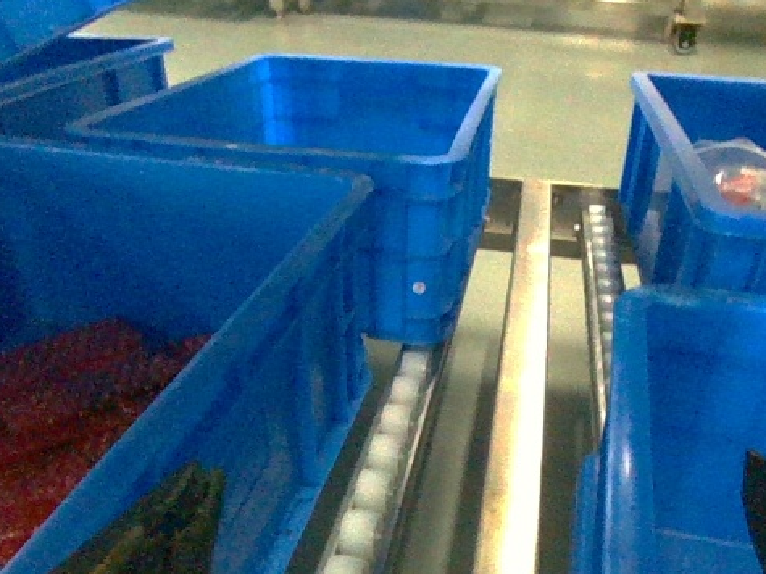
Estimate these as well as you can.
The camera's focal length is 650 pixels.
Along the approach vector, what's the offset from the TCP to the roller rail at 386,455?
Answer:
about 0.279 metres
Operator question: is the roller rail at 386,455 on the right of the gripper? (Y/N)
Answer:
N
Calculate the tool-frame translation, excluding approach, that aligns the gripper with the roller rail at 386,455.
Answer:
left by 0.040 metres; down by 0.232 metres
